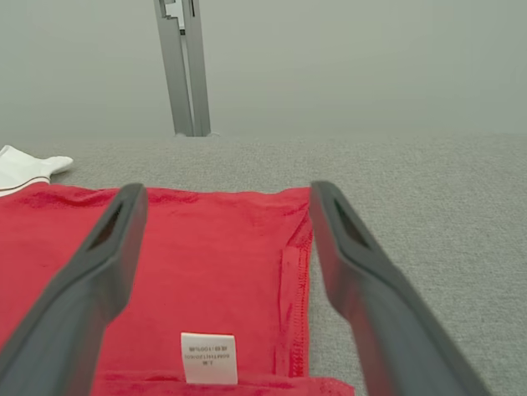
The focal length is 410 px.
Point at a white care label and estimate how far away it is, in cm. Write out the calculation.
Position in the image: (207, 350)
Edges: (182, 358), (236, 358)
Size in pixels = 236 - 182 = 54 px
Real size ≈ 2.6 cm
Depth = focal length * real size / size in pixels = 410 * 2.6 / 54 = 19.7 cm
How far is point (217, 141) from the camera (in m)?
0.495
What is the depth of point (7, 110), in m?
0.885
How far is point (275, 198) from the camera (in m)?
0.351
